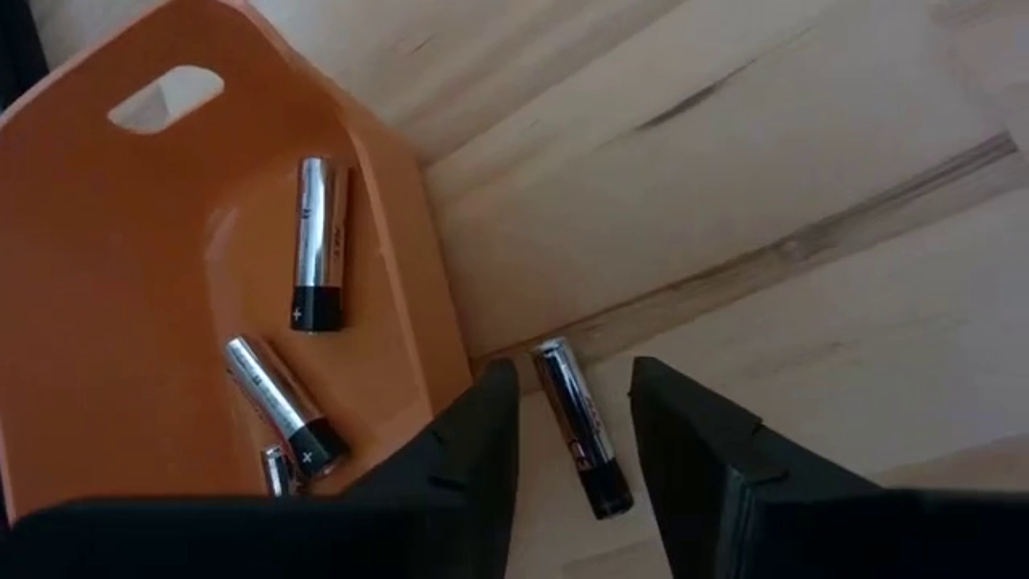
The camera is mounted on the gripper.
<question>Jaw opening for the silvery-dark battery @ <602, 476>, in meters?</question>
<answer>0.010</answer>
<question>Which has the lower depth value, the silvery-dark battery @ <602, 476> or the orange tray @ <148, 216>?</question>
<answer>silvery-dark battery</answer>
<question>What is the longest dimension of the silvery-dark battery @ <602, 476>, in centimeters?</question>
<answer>4.6</answer>
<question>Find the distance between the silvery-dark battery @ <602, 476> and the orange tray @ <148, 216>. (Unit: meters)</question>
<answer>0.154</answer>
